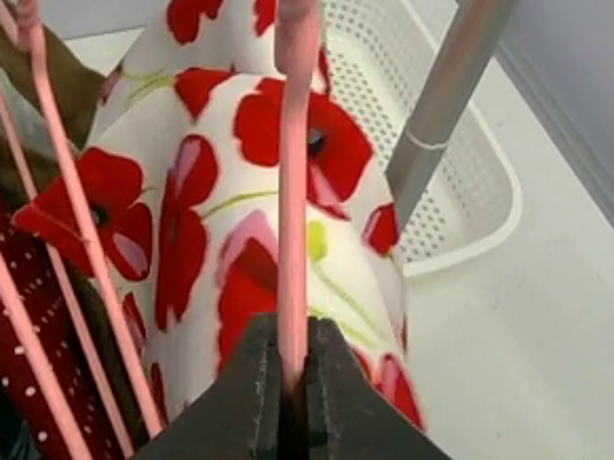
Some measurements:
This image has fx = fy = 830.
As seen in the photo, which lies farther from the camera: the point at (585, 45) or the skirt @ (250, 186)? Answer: point at (585, 45)
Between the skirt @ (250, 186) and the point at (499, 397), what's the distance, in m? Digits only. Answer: 0.526
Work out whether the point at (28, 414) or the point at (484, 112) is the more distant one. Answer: point at (484, 112)
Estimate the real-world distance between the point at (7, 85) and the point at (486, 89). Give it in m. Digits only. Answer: 0.651
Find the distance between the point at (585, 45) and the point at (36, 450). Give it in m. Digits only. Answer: 0.806
